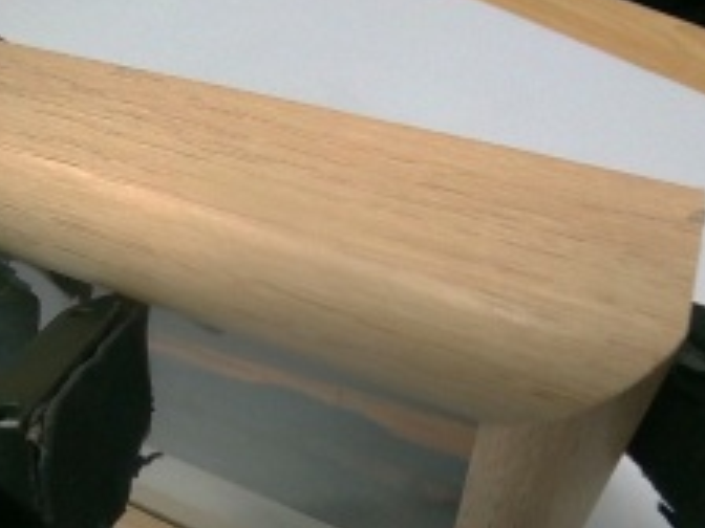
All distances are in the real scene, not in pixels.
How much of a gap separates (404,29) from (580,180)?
1.011 feet

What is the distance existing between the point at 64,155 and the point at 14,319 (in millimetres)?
27

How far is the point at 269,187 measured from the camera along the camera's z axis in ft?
0.245

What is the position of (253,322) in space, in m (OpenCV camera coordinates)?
(-0.010, 0.006, 0.071)

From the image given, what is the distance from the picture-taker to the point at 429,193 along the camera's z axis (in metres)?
0.075

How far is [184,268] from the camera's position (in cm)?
7.5

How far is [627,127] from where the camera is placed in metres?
0.297

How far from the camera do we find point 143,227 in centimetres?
7.9

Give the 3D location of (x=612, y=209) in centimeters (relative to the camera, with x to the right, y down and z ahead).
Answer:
(2.7, -0.6, 7.2)

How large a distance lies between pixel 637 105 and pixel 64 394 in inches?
11.79

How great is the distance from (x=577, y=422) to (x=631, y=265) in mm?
16

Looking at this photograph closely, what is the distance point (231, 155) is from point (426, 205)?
23mm

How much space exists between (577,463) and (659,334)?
15mm

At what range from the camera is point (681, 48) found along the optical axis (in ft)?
1.262

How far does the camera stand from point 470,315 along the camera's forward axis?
6.3cm

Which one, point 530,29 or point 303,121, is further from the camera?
point 530,29

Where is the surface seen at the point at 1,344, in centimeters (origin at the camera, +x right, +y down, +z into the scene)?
(-5.3, 1.2, 10.0)

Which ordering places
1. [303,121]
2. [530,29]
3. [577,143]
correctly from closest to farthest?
[303,121], [577,143], [530,29]

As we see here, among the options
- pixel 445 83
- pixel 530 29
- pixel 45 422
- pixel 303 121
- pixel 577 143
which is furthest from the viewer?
pixel 530 29

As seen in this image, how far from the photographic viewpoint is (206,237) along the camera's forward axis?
0.235 ft

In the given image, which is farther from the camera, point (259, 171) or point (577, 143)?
point (577, 143)

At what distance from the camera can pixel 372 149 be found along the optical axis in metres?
0.080

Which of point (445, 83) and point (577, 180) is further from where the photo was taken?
point (445, 83)
